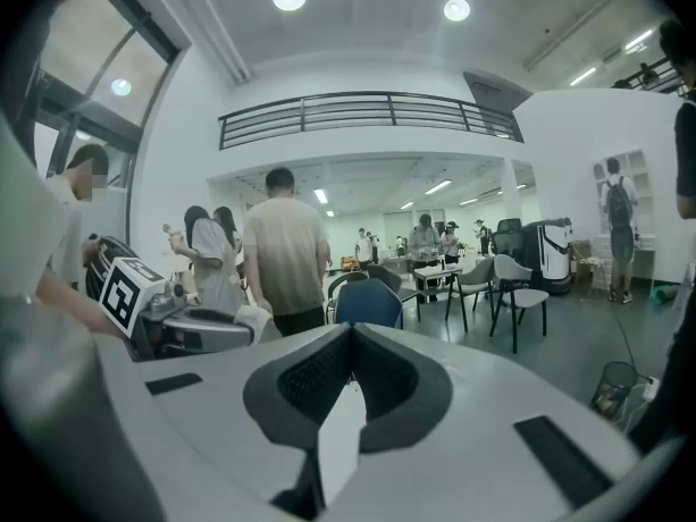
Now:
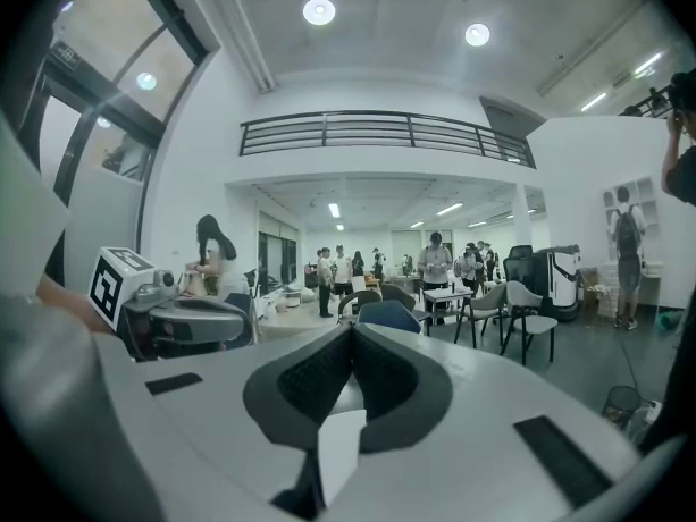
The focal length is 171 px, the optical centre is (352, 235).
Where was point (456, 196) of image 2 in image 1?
[444, 174]
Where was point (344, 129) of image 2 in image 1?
[323, 113]
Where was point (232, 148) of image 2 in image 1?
[211, 143]
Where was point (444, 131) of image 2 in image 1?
[426, 107]
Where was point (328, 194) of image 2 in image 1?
[313, 180]
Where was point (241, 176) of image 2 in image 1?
[223, 170]
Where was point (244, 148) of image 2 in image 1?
[224, 141]
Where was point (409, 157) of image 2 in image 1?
[391, 136]
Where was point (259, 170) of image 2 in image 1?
[240, 162]
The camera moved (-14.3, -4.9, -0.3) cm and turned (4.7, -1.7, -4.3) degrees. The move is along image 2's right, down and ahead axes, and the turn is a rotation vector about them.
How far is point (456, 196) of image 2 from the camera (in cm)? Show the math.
Match in image 1: (444, 174)
Lens distortion: too large to triangulate
Depth: about 449.0 cm
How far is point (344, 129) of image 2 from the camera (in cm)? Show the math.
Match in image 1: (323, 113)
Lens distortion: too large to triangulate
Depth: about 296.0 cm
